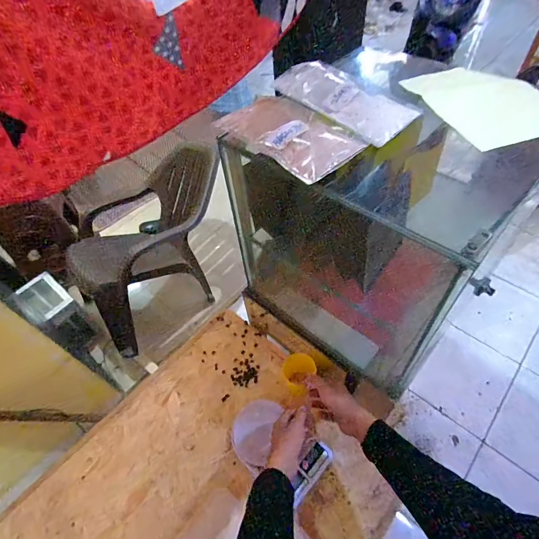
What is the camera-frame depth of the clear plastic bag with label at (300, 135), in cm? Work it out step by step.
Edges: (215, 123), (366, 146)
Actual span across the view ~ 20.8 cm
Span in the image = sqrt((366 - 215)**2 + (146 - 123)**2) = 153 px
Focal length ~ 350 px
Depth = focal length * actual span / span in the image = 350 * 20.8 / 153 = 47.6 cm
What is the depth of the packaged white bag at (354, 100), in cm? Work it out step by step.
Edges: (284, 72), (400, 132)
Actual span across the view ~ 18.6 cm
Span in the image = sqrt((400 - 284)**2 + (132 - 72)**2) = 131 px
Depth = focal length * actual span / span in the image = 350 * 18.6 / 131 = 49.7 cm
